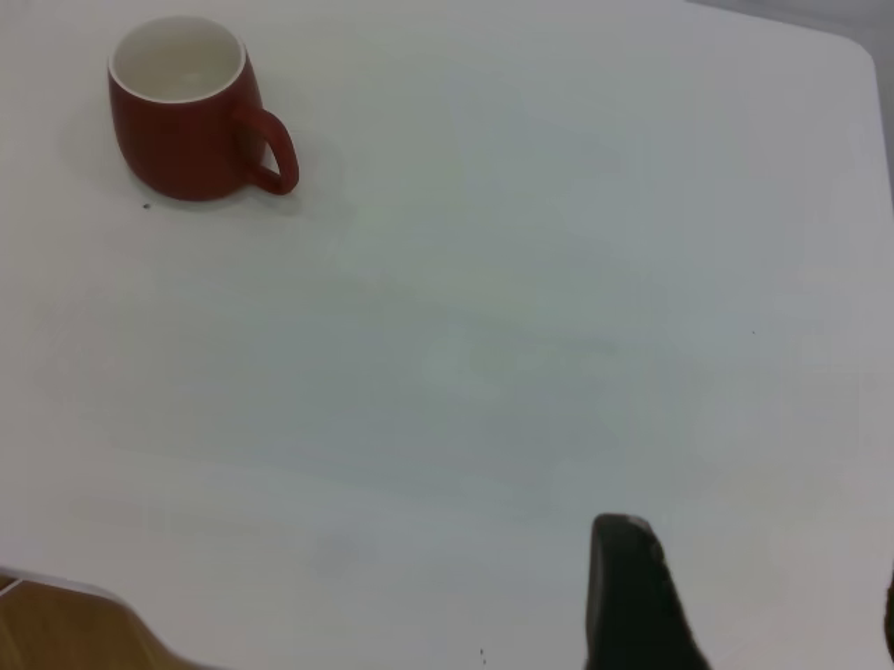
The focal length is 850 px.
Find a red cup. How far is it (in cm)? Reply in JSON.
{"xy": [183, 112], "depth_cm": 51.2}
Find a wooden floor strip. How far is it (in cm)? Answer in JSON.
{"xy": [56, 635], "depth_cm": 45.1}
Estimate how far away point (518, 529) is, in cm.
48.6
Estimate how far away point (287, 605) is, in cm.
45.4
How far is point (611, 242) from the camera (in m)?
0.597
